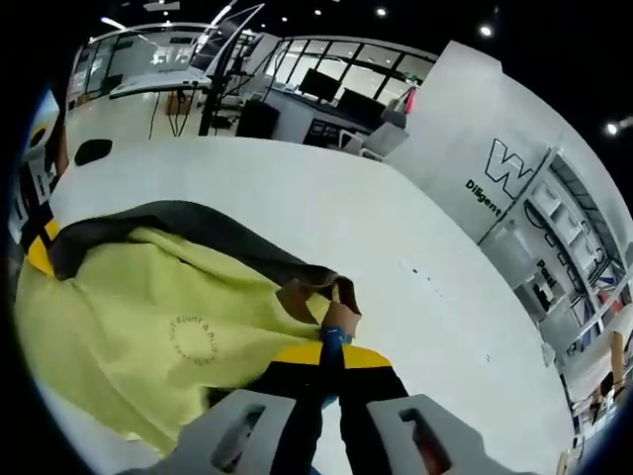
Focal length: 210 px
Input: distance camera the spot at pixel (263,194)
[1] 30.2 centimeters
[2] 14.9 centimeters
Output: 1
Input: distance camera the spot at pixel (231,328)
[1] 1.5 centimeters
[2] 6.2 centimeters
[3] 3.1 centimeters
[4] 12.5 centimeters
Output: 4
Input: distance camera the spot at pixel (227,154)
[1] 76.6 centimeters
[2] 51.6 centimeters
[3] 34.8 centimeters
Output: 3
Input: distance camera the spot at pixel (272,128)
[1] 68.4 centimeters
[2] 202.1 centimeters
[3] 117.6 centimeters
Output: 2
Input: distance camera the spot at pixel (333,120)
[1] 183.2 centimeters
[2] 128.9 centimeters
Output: 1
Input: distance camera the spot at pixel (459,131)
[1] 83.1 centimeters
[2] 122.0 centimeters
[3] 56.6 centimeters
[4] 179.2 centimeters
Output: 4
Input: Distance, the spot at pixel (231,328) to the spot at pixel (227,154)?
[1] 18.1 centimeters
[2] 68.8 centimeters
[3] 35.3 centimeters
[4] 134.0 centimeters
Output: 3
